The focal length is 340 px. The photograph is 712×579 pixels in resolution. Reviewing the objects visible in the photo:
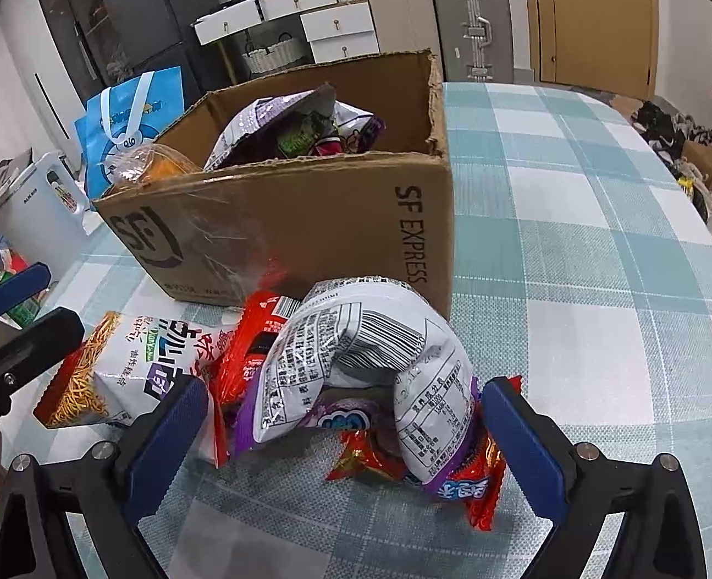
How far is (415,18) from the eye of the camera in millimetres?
1375

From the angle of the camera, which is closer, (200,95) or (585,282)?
(585,282)

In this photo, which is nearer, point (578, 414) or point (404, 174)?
point (404, 174)

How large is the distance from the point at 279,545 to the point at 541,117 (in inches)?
20.20

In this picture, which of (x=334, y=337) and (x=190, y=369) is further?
(x=190, y=369)

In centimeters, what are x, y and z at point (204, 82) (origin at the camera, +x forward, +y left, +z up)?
(183.2, 102.6, 142.1)

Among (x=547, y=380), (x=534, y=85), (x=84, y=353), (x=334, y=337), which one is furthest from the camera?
(x=534, y=85)

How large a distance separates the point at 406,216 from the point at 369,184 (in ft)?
0.067

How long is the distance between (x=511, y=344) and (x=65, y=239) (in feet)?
2.649

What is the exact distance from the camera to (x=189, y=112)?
24.4 centimetres

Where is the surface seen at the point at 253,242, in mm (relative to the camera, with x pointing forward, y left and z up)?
(166, 52, 24)

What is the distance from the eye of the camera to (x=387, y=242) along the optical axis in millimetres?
146

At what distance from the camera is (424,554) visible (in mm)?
118

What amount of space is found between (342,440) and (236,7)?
222.2cm

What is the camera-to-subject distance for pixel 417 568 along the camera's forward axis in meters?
0.114

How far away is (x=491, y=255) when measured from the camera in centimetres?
22.6

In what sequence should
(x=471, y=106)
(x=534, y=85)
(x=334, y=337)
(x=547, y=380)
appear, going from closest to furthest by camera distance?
(x=334, y=337)
(x=547, y=380)
(x=471, y=106)
(x=534, y=85)

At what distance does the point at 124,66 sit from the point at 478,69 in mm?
2601

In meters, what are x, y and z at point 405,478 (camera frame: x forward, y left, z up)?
(0.128, -0.022, -0.081)

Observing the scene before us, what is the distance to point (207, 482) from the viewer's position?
0.155 metres

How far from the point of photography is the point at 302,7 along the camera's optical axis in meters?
1.402

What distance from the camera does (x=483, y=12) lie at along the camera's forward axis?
1238 millimetres
